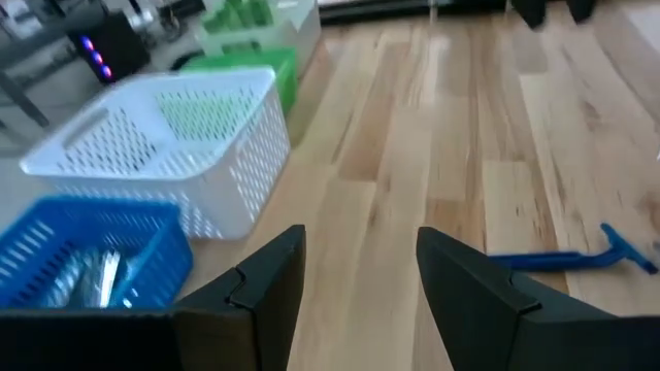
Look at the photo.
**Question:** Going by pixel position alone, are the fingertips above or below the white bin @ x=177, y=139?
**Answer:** Below

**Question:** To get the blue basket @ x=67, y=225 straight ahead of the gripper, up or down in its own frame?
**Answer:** Down

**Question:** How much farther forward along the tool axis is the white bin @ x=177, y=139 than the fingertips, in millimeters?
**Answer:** 301 millimeters

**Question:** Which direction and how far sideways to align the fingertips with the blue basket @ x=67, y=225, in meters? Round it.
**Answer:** 0.25 meters left

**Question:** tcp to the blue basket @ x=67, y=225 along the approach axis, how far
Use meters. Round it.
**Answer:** 0.17 meters

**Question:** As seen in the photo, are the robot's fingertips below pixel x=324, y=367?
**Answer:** No

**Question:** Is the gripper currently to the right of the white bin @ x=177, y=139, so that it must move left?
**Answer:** Yes

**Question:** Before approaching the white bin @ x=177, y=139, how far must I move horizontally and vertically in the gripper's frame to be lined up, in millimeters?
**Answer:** 198 millimeters left, 27 millimeters down

